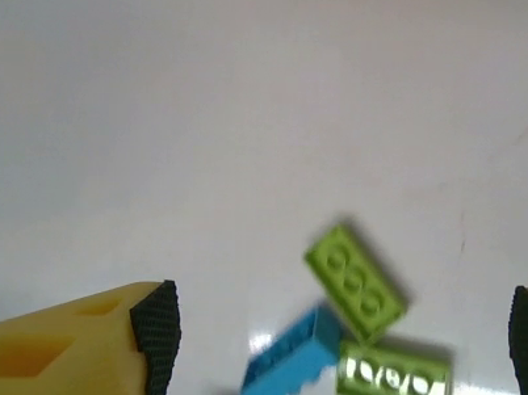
Prompt: Looking at the picture, what's the actual width of the angled lime brick near (x=357, y=284)? Report lengths in millimetres. Just the number.
Response: 37

Prompt: Measure the blue brick near (x=296, y=368) to the angled lime brick near (x=357, y=284), straight line. Report lengths in millimetres. Just the number.
Response: 57

Prompt: Between the angled lime brick near (x=357, y=284) and the table near (x=117, y=72), which is nearer the lens?
Response: angled lime brick

Prompt: How long is the angled lime brick near (x=357, y=284) in reality? Report lengths in millimetres. Just the number.
Response: 64

